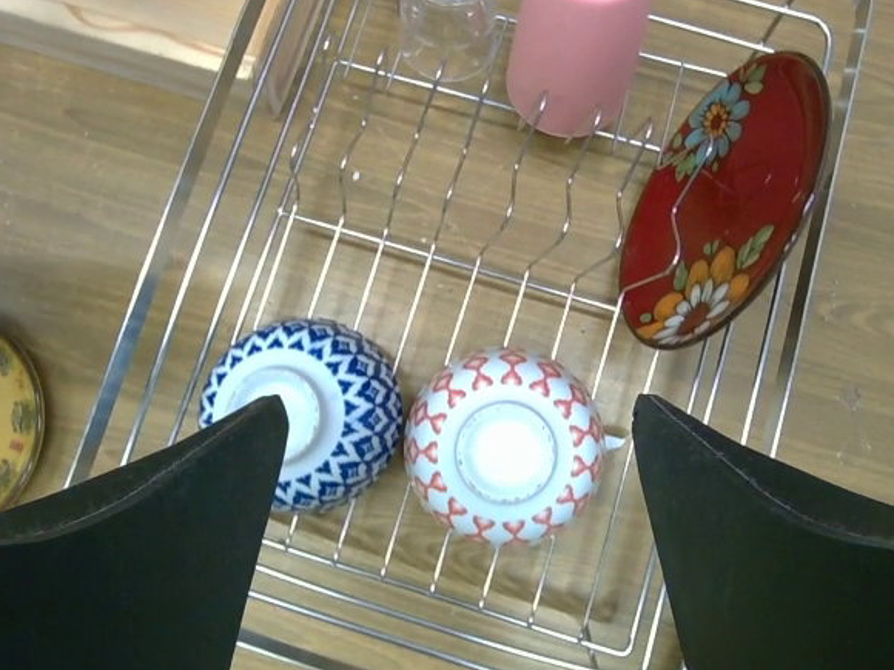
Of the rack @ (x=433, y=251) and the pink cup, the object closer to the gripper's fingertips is the pink cup.
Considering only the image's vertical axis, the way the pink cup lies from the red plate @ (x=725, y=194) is up.
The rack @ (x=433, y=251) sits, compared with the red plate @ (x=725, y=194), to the left in the photo.
